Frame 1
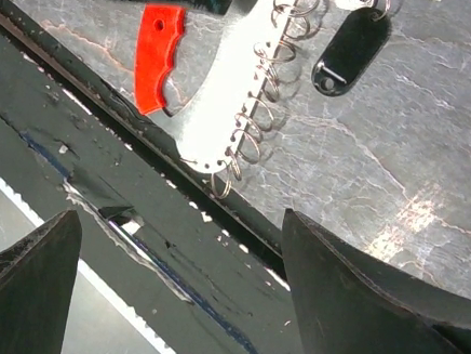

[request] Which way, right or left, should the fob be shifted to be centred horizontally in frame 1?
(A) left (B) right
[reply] A
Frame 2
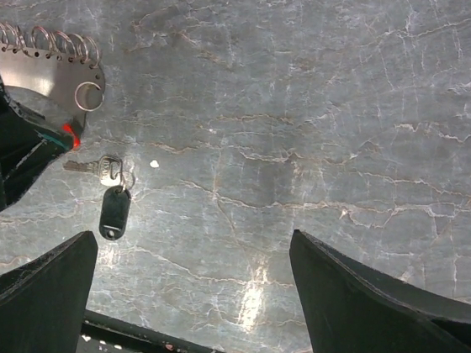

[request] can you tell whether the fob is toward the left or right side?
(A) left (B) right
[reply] A
